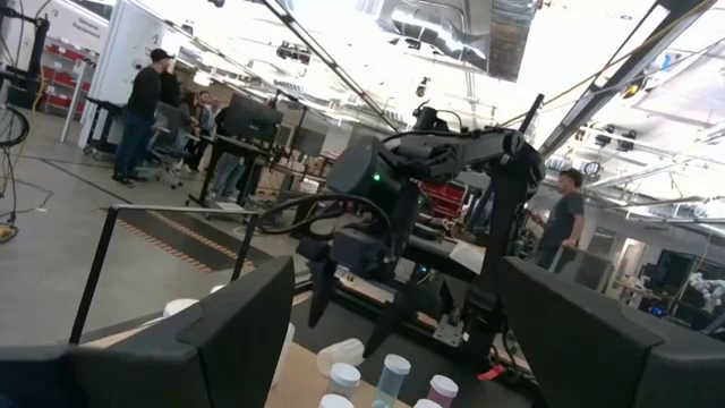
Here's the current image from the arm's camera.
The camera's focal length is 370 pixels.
how far is the surface at (282, 81) from the surface at (614, 385) in real life
A: 15.9 feet B: 22.7 feet C: 7.7 feet D: 11.1 feet
A
Is the surface at (337, 175) or the surface at (283, 79) the nearer one?
A: the surface at (337, 175) B: the surface at (283, 79)
A
Find the depth of the surface at (282, 81).
A: 1.5 feet B: 6.8 feet C: 14.8 feet D: 3.2 feet
C
How far away does the surface at (65, 323) sit from the point where this was shot?
A: 9.8 feet B: 4.9 feet
B
Estimate the true distance between the surface at (350, 75) and the surface at (65, 323).
A: 6.5 feet B: 3.4 feet C: 12.3 feet
C
i need the depth for the surface at (175, 129)
A: 17.9 feet B: 11.5 feet
B
Farther one, the surface at (614, 385) or the surface at (350, 75)?
A: the surface at (350, 75) B: the surface at (614, 385)
A
I'm wondering how far the surface at (175, 129) is from the surface at (283, 79).
A: 5.0 feet B: 9.6 feet
A
